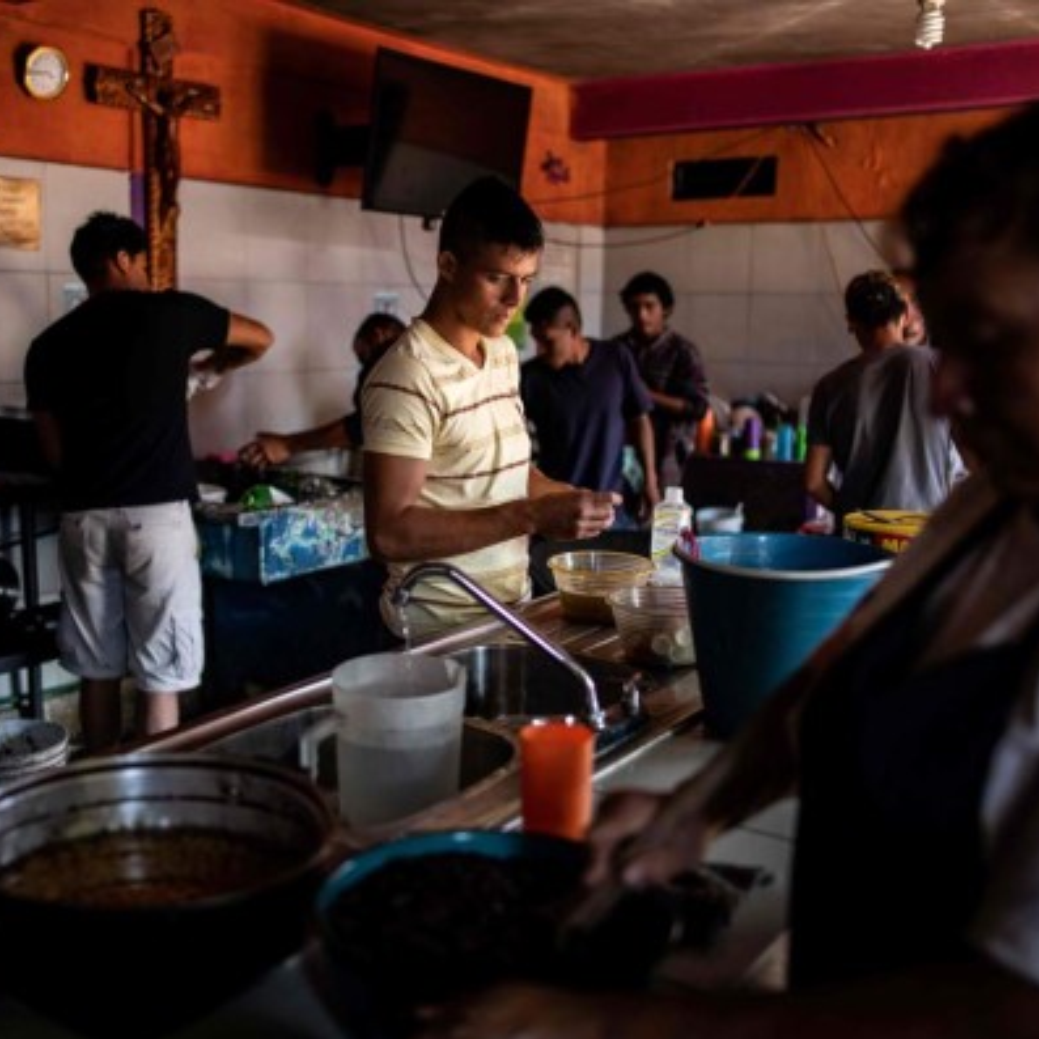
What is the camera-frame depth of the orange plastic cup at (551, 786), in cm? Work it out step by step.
Edge pixels: (557, 717), (552, 836)
Actual size across the line of sight ≈ 14.2 cm
Size in the image = √((557 - 552)² + (836 - 717)²) = 119 px
Focal length ≈ 1290 px
Distance = focal length × actual size / size in the image = 1290 × 14.2 / 119 = 153.9 cm
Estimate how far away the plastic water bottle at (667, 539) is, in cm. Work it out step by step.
Edge pixels: (672, 486), (669, 585)
Actual size across the line of sight ≈ 21.2 cm
Size in the image = √((672 - 669)² + (585 - 486)²) = 99 px
Distance = focal length × actual size / size in the image = 1290 × 21.2 / 99 = 276.2 cm
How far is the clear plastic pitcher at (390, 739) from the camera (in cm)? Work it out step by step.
Edge pixels: (394, 651), (394, 821)
Actual size across the line of sight ≈ 22.3 cm
Size in the image = 821 - 651 = 170 px
Distance = focal length × actual size / size in the image = 1290 × 22.3 / 170 = 169.2 cm
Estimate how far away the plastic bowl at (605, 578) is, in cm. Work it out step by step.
Edge pixels: (548, 566), (652, 566)
Actual size across the line of sight ≈ 21.3 cm
Size in the image = 652 - 548 = 104 px
Distance = focal length × actual size / size in the image = 1290 × 21.3 / 104 = 264.2 cm
